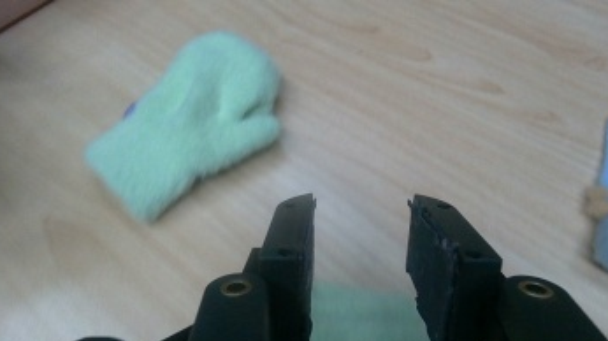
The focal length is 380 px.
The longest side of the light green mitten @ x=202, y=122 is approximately 10.7 centimetres.
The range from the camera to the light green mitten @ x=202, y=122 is 20.1 centimetres.
